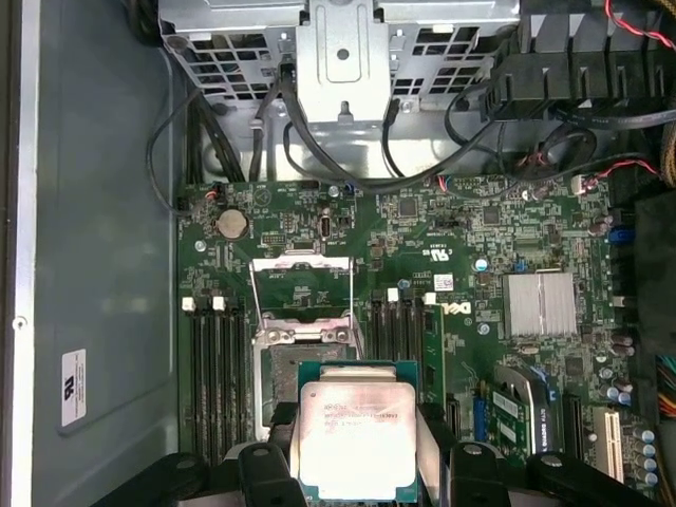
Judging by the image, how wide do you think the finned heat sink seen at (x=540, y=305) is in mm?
Around 46 mm, I'd say.

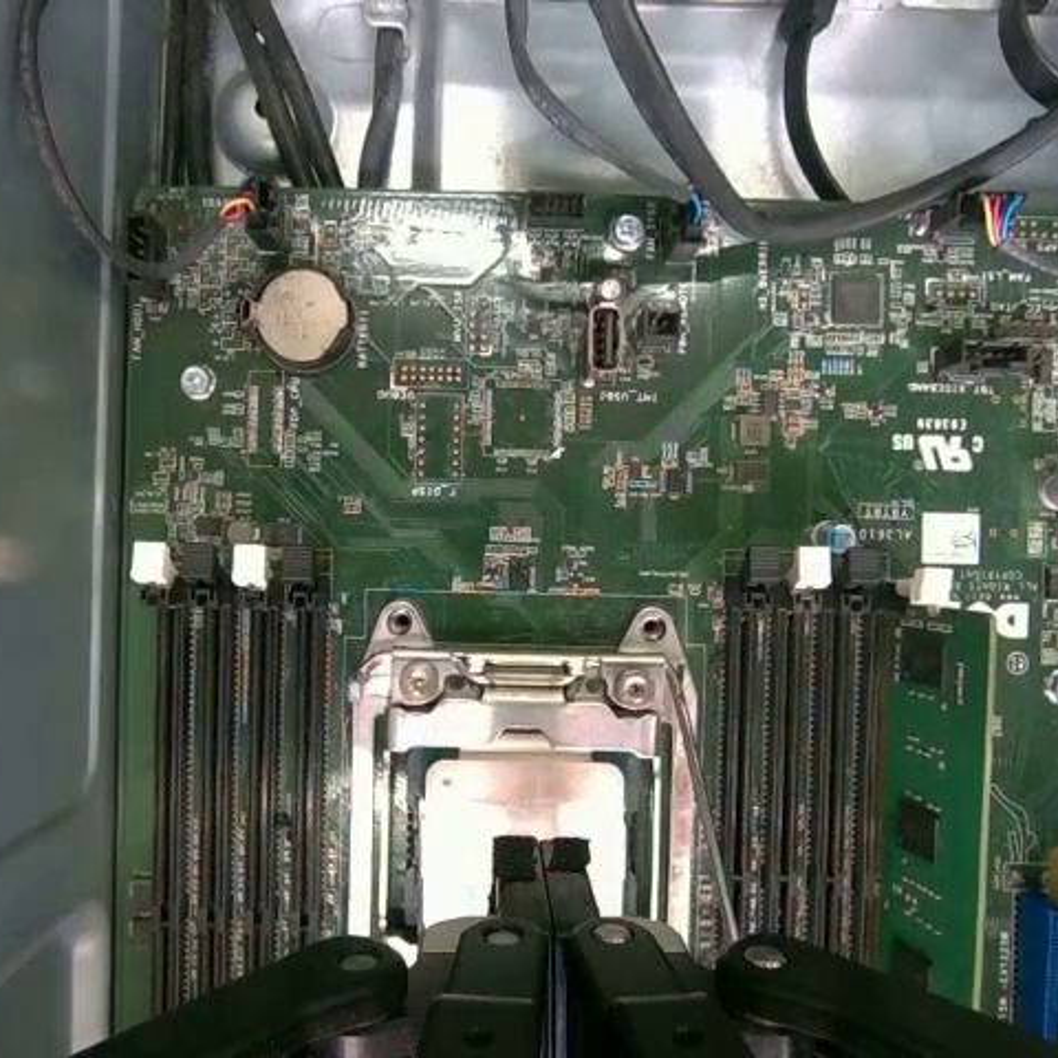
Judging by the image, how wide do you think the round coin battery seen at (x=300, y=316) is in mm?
Around 24 mm, I'd say.

